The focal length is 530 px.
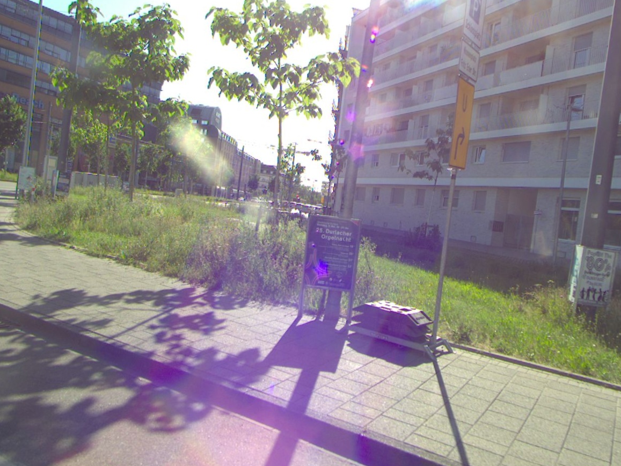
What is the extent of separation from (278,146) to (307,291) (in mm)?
4581

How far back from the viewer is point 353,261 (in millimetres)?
6678

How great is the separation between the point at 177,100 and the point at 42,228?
516cm

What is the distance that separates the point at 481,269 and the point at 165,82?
11.4 meters

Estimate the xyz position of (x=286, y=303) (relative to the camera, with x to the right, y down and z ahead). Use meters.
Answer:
(-0.32, 0.93, 7.33)

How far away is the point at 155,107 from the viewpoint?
1477 cm

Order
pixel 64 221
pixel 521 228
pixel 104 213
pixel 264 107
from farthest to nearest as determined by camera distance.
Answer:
pixel 521 228, pixel 104 213, pixel 64 221, pixel 264 107

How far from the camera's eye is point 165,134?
130 ft

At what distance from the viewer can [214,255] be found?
9305 mm

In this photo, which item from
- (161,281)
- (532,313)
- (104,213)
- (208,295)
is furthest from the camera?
(104,213)

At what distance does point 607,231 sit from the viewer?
839 centimetres

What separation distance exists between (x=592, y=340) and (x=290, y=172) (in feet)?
115

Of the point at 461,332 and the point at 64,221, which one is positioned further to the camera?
the point at 64,221

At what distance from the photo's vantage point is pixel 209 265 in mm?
8381

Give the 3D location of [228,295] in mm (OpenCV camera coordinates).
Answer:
(-1149, 836, 7471)

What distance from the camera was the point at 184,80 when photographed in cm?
1692

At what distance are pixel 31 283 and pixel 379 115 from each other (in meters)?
43.9

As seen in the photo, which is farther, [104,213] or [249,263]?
[104,213]

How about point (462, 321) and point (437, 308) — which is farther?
point (437, 308)

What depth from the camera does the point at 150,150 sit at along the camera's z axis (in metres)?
65.7

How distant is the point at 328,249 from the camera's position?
6669 millimetres

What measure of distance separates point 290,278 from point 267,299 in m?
0.79

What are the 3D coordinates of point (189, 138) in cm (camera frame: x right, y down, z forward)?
(-929, -701, 4086)
